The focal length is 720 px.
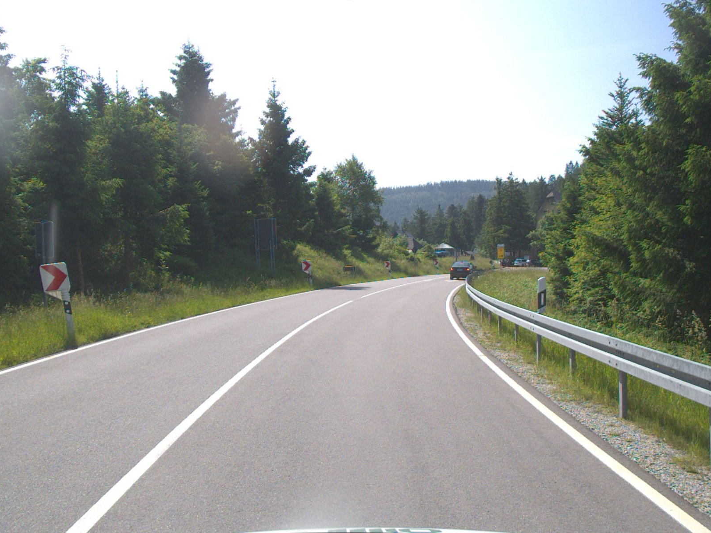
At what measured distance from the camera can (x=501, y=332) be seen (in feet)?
50.2

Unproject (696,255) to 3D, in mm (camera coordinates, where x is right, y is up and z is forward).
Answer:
(8880, 274, 18811)

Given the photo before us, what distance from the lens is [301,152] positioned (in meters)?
48.1

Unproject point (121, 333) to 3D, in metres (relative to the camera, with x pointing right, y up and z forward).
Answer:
(-5.13, -1.39, 15.65)

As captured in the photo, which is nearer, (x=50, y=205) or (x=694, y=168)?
(x=694, y=168)

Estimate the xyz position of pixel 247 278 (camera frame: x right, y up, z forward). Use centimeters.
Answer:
(-558, -57, 3693)

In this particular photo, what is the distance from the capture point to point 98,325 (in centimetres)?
1483

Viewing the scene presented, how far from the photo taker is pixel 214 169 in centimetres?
3992

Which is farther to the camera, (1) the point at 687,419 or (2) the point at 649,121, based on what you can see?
(2) the point at 649,121

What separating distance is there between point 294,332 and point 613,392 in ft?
26.3

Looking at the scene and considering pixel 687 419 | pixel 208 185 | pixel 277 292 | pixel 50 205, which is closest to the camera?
pixel 687 419

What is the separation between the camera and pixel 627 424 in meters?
7.29

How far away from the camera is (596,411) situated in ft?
26.1

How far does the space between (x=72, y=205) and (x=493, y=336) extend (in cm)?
1671

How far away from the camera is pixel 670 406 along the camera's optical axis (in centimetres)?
758

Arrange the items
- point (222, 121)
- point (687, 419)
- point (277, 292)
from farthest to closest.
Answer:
point (222, 121) → point (277, 292) → point (687, 419)

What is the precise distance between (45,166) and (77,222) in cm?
228

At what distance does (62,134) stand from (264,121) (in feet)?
75.2

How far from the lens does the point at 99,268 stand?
32.9m

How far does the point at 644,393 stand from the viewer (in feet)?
26.1

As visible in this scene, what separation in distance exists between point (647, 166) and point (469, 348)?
10536 mm

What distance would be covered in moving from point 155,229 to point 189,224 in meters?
7.81

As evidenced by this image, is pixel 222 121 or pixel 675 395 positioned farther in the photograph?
pixel 222 121
